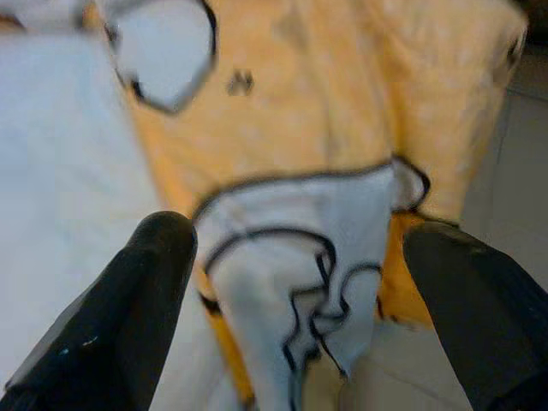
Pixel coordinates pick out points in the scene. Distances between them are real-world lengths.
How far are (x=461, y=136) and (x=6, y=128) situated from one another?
1.068 ft

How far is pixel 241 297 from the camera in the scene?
0.183 metres

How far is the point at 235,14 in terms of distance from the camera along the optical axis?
0.244 meters

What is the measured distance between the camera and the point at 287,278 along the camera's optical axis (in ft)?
0.647

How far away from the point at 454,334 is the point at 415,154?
22.0 centimetres

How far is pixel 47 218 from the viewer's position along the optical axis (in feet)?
0.642

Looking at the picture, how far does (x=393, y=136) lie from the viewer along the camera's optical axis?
0.269m

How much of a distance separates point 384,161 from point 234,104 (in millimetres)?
117

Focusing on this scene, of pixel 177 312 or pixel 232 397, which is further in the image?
pixel 232 397

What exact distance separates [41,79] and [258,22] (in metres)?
0.168

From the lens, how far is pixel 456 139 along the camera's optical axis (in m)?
0.268

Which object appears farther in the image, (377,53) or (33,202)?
(377,53)

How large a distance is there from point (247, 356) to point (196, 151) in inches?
4.65

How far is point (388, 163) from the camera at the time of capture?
0.262 metres

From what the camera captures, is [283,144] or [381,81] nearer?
[283,144]

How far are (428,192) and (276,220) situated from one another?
0.149m

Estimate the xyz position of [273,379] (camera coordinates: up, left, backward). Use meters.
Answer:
(-0.096, 0.002, -0.192)

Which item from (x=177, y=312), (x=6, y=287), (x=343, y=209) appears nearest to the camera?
(x=177, y=312)

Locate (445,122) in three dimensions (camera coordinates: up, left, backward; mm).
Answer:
(64, -129, -267)

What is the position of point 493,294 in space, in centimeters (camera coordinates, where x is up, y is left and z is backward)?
(-1.7, -4.2, -6.8)

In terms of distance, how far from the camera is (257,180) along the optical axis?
205 mm

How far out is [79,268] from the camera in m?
0.181

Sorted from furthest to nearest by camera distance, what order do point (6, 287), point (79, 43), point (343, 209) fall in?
1. point (79, 43)
2. point (343, 209)
3. point (6, 287)
